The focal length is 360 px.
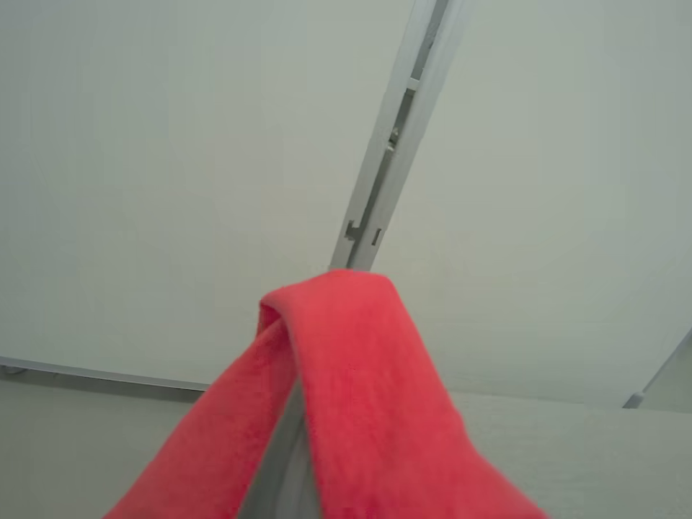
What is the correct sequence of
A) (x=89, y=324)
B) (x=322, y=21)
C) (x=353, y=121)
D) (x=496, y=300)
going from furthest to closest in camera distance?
1. (x=496, y=300)
2. (x=89, y=324)
3. (x=353, y=121)
4. (x=322, y=21)

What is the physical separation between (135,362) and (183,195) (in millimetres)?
364

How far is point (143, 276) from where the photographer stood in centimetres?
62.8

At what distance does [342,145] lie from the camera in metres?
0.587

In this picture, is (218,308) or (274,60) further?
(218,308)

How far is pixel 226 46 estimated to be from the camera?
19.72 inches

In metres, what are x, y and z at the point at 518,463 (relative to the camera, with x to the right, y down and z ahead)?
(0.206, 0.244, 0.411)

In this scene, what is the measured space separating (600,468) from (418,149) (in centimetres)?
53.4

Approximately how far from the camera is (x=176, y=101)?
52.2 cm

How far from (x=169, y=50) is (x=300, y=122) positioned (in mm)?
206

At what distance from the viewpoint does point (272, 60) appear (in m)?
0.517

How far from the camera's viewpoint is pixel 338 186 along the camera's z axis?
2.021 feet

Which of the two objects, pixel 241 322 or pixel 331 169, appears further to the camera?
pixel 241 322

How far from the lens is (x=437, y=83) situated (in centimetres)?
56.0

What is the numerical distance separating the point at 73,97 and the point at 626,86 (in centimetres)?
89.3

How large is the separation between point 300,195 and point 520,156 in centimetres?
40.2

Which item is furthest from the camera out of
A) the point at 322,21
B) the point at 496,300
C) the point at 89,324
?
the point at 496,300

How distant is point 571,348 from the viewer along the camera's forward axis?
2.779 ft

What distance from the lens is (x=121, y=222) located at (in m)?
0.584

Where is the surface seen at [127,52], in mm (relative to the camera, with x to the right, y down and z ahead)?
(-304, -288, 485)

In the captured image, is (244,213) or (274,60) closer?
(274,60)

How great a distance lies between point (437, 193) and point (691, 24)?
1.717ft

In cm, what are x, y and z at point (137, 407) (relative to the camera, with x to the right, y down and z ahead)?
(-42.3, 30.1, 71.6)
